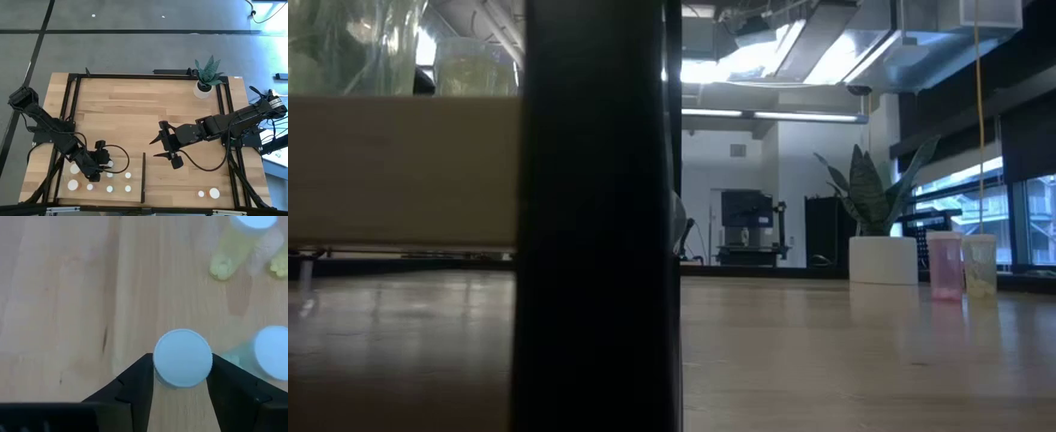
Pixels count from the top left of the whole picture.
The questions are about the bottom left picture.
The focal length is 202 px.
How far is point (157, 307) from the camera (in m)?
0.16
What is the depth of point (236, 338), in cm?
16.0
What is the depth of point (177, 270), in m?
0.17
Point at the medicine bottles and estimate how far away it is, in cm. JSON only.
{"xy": [183, 357], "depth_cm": 9.2}
